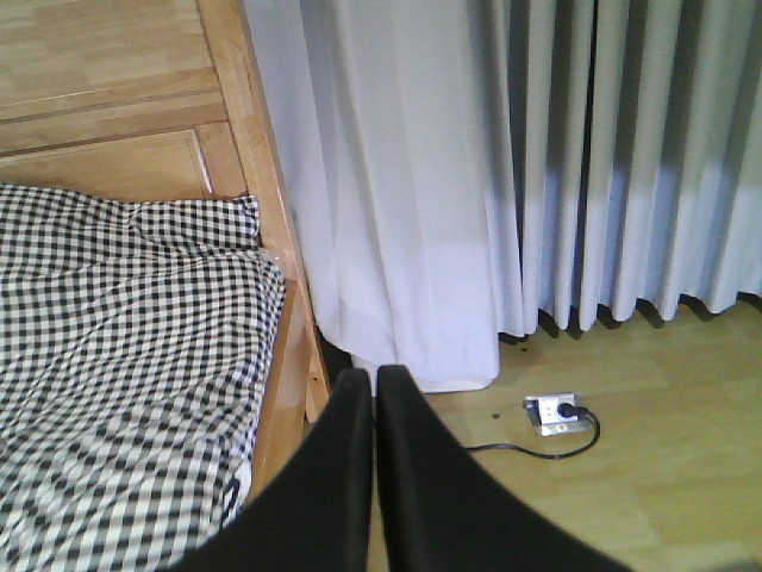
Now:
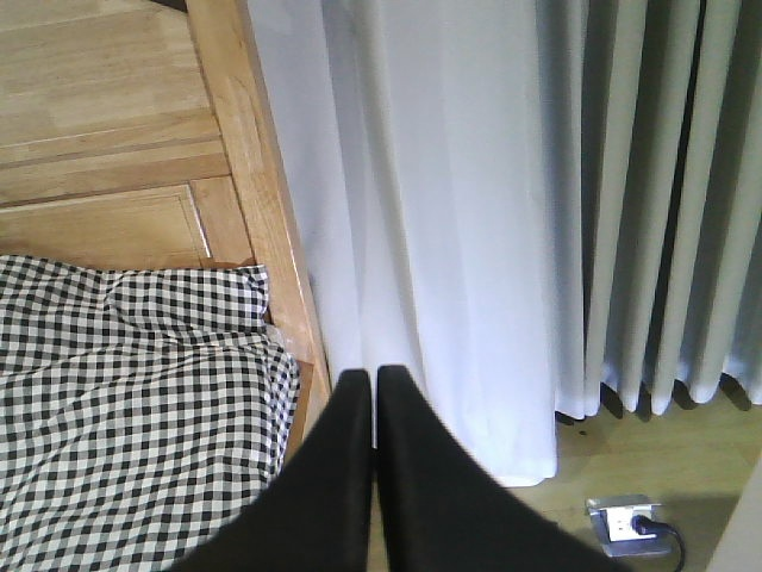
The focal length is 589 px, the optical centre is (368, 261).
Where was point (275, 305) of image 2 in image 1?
[264, 230]
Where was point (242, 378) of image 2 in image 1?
[241, 273]
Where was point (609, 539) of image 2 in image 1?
[540, 422]
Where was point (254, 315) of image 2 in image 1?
[248, 235]
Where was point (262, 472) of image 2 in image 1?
[260, 332]
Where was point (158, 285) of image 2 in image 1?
[171, 211]
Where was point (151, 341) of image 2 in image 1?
[167, 254]
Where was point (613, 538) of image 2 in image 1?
[544, 421]
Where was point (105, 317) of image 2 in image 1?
[130, 234]
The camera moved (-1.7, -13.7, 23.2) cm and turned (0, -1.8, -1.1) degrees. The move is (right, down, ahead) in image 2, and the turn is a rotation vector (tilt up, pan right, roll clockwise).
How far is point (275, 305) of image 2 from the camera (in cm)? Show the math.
Same point in image 1: (264, 230)
Lens distortion: small
Corrected for the turn = (264, 230) rotated by (0, 1.8, 1.1) degrees = (284, 228)
Disparity in y = 228 - 305 = -77 px
Pixels from centre = 228 - 261 = -33 px
Depth = (focal length * move down - pixels from centre * move ahead) / disparity = (589 * (-13.7) - (-33) * 23.2) / (-77) = (-8069.3 - (-765.6)) / (-77) = -7303.7 / (-77) = 94.9 cm
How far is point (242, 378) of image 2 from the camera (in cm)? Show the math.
Same point in image 1: (241, 273)
Lens distortion: small
Corrected for the turn = (241, 273) rotated by (0, 1.8, 1.1) degrees = (260, 271)
Disparity in y = 271 - 378 = -107 px
Pixels from centre = 271 - 261 = 10 px
Depth = (focal length * move down - pixels from centre * move ahead) / disparity = (589 * (-13.7) - 10 * 23.2) / (-107) = (-8069.3 - 232) / (-107) = -8301.3 / (-107) = 77.6 cm
